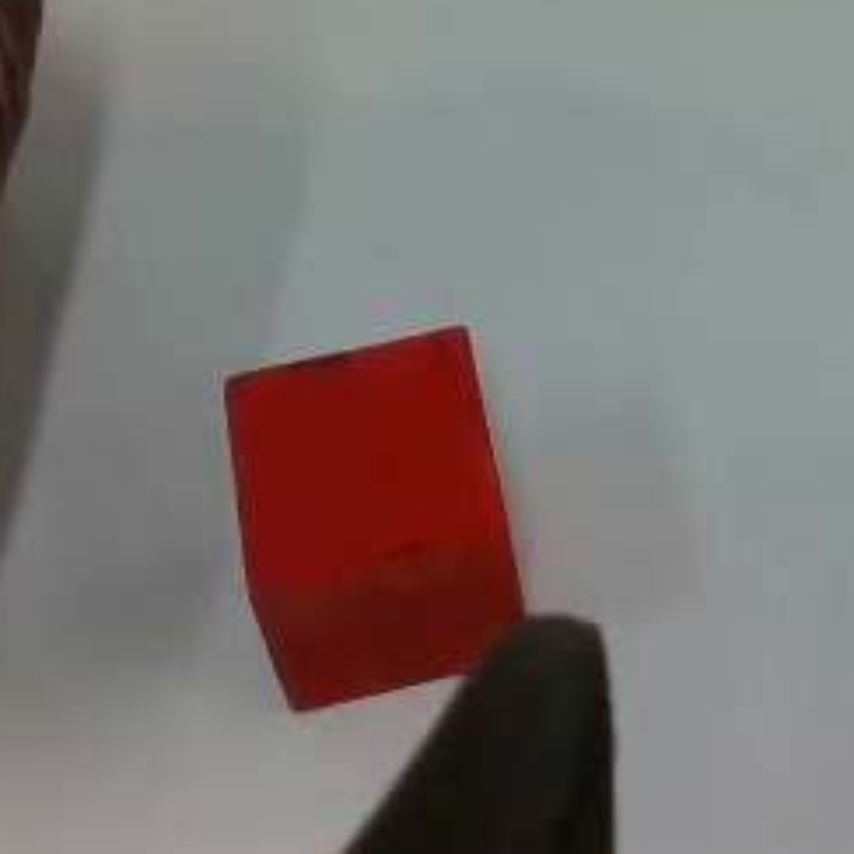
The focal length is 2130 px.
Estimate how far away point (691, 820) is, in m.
0.402
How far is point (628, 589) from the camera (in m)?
0.434
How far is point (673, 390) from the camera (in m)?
0.465
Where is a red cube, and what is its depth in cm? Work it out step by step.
Location: (376, 540)
Opposite edges: (336, 356), (405, 685)
Span in the image = √((405 − 336)² + (685 − 356)²) = 336 px
Physical span ≈ 6.6 cm
Distance from the camera = focal length × physical span ÷ span in the image = 2130 × 6.6 ÷ 336 = 41.8 cm
